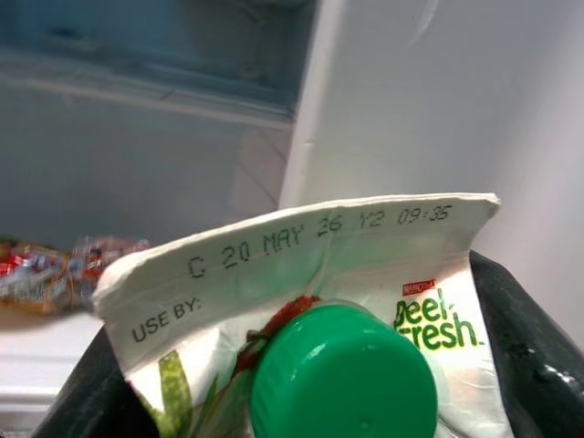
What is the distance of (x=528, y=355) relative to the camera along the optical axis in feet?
0.202

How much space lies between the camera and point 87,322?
0.973 feet

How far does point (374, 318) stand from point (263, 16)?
18.36 inches

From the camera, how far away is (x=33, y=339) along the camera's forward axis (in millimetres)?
274

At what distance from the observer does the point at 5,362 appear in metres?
0.256

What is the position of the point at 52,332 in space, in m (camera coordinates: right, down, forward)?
(-0.186, 0.091, 0.282)

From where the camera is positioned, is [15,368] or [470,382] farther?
[15,368]

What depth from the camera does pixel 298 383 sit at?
0.056 m

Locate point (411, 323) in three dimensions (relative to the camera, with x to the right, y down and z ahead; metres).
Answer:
(0.024, 0.022, 0.076)

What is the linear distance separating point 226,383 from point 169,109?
318mm

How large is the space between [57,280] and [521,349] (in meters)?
0.305

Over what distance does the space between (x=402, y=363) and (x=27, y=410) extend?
0.912 feet

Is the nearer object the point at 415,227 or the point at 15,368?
the point at 415,227

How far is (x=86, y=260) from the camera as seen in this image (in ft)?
0.959

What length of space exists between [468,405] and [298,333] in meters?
0.036

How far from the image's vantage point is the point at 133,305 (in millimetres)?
54

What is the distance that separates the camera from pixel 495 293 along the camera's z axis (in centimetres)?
7.0

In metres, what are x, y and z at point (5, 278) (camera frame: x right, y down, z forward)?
(-0.203, 0.045, 0.259)

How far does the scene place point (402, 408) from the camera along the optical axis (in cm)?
6.1

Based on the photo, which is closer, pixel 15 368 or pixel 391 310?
pixel 391 310

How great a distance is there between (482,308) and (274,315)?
0.135ft
